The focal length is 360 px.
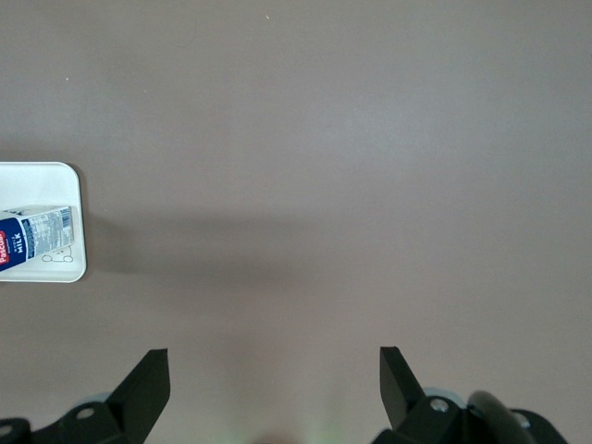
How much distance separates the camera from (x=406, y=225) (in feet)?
2.02

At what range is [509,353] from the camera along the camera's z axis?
64.2 centimetres

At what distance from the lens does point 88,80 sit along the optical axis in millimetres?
609

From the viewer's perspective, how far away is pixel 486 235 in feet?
2.00

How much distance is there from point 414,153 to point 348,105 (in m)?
0.14

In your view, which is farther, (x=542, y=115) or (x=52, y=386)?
(x=52, y=386)

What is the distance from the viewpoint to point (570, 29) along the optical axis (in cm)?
55.1

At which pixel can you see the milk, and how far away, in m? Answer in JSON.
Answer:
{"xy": [32, 236], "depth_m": 0.549}

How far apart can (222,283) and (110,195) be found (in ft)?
0.84

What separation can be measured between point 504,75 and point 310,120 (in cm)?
31.8

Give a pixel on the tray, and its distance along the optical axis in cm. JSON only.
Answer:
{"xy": [45, 181], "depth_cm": 63.6}

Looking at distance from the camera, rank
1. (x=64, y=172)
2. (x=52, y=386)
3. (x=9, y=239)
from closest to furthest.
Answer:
(x=9, y=239)
(x=64, y=172)
(x=52, y=386)

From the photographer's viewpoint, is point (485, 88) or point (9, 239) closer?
point (9, 239)

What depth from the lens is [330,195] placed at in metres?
0.62

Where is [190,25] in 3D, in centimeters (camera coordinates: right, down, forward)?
(-17.8, -32.6, 58.4)

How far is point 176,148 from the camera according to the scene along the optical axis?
619 mm

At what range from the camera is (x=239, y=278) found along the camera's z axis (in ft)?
2.13

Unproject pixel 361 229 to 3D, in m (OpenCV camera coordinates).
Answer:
(0.109, 0.011, 0.622)

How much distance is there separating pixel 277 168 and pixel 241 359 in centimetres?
36.3
